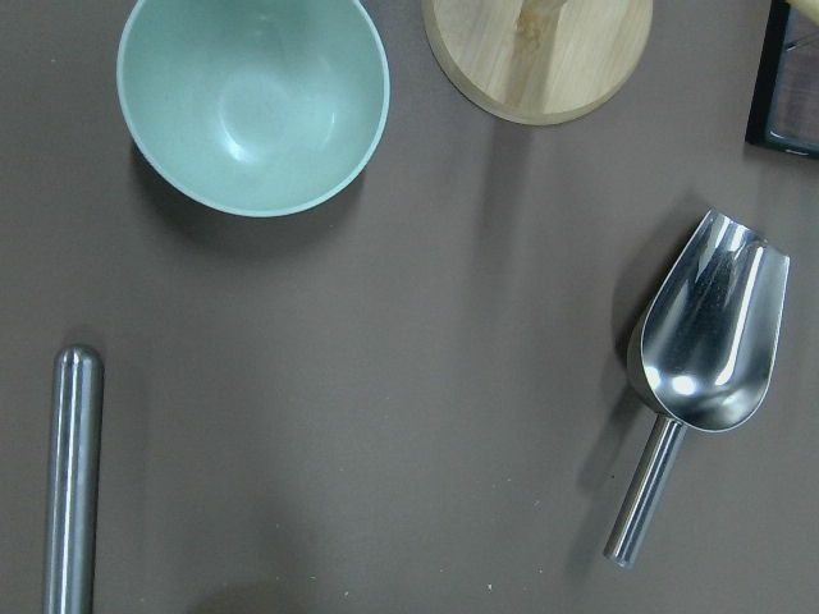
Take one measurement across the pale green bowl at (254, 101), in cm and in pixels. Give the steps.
True size ~ 13.1 cm
Edges: (122, 108), (387, 108)
Apparent size = 387 - 122 = 265 px
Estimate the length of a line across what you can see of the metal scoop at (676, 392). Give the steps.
True size ~ 7.8 cm
Edges: (627, 362), (732, 426)
Apparent size = sqrt((732 - 627)**2 + (426 - 362)**2) = 123 px
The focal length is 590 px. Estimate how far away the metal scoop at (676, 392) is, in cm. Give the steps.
Depth = focal length * true size / apparent size = 590 * 7.8 / 123 = 37.4 cm
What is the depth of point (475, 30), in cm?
36.1
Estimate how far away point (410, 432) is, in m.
0.386
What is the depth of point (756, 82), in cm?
40.3
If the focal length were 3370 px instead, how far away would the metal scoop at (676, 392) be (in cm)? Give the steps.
Depth = focal length * true size / apparent size = 3370 * 7.8 / 123 = 213.7 cm
